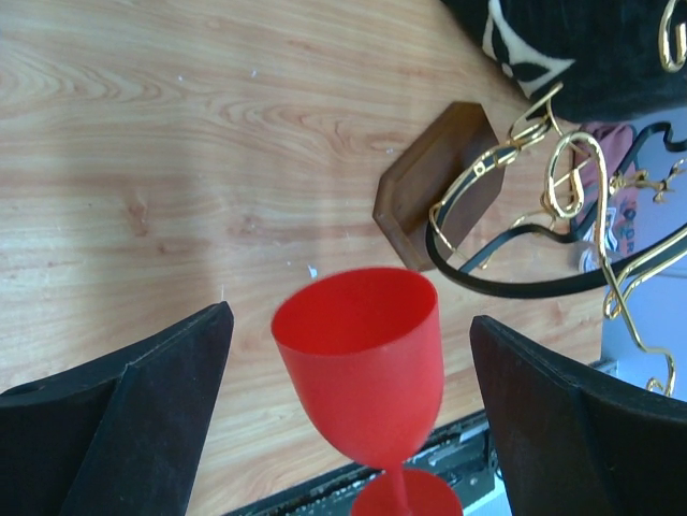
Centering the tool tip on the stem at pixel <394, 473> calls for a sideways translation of 2.6 cm right.
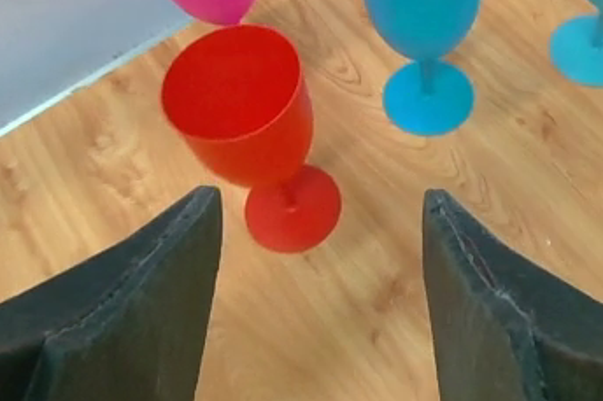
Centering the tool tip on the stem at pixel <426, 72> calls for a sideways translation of 6.7 cm right.
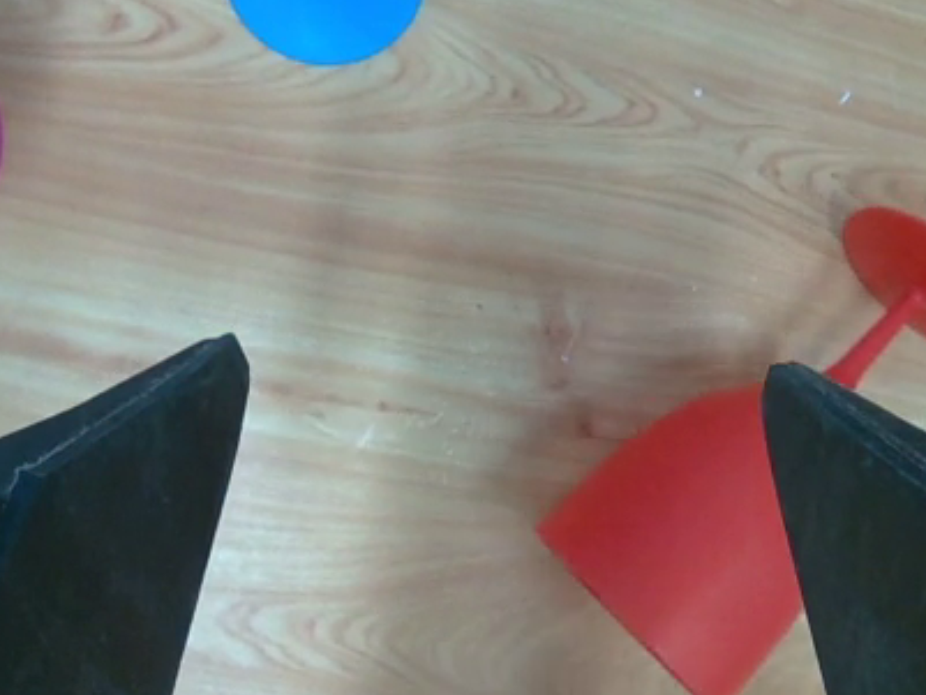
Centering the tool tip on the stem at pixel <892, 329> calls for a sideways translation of 13.9 cm right.
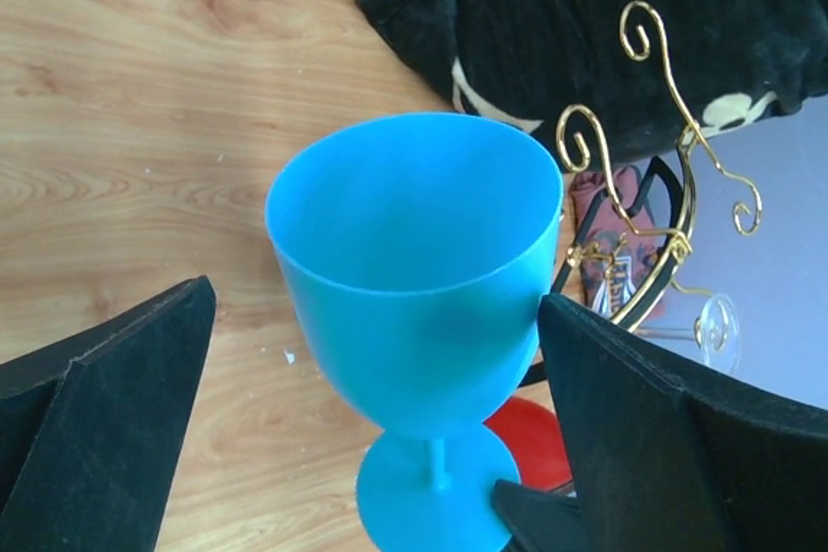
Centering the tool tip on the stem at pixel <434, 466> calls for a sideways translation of 2.6 cm right.
